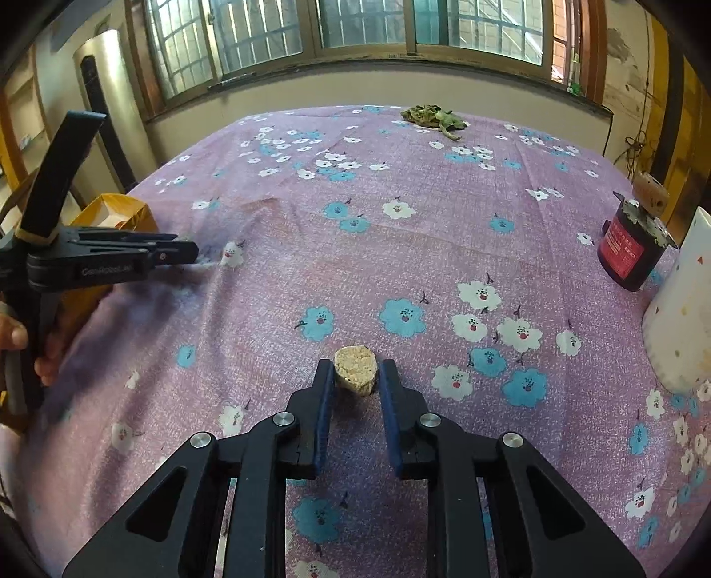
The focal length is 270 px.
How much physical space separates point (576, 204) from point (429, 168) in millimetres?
175

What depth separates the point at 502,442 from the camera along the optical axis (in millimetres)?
64

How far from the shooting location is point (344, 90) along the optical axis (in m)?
0.964

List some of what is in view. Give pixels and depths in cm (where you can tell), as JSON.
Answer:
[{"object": "dark red can", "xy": [627, 251]}, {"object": "smaller pale chunk", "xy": [356, 370], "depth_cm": 11.8}, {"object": "white spotted cup", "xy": [680, 311]}]

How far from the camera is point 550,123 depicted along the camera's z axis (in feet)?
2.408

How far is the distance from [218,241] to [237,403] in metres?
0.145

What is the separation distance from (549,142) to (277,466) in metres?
0.575

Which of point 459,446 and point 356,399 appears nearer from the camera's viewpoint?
point 459,446

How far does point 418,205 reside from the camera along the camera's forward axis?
215mm

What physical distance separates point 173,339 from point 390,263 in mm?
151

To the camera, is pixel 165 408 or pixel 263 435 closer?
pixel 263 435

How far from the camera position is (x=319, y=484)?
3.79 inches

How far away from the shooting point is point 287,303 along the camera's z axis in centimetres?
16.0

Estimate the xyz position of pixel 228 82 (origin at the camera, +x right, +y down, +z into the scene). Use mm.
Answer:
(-659, -1132, 1000)

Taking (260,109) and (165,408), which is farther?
(260,109)

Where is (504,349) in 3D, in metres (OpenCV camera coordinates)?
(0.080, 0.028, 0.128)

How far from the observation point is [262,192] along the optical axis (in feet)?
0.849

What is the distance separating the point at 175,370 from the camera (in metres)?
0.135
